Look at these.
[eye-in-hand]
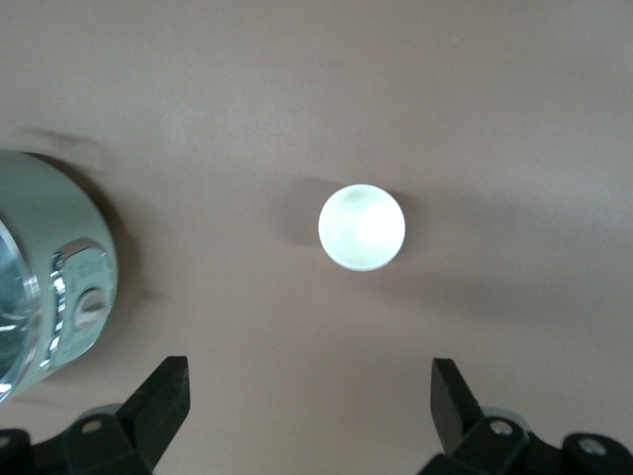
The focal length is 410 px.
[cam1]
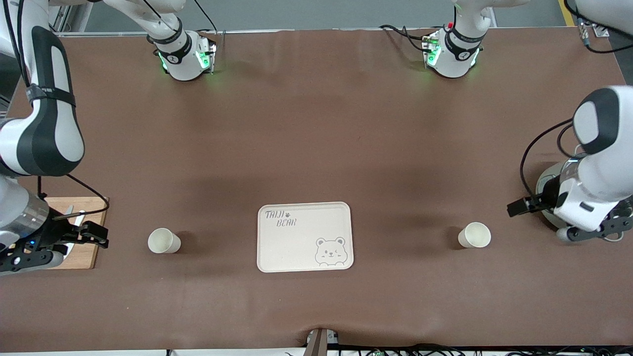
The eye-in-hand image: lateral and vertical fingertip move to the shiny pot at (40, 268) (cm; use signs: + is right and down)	(-23.3, -1.1)
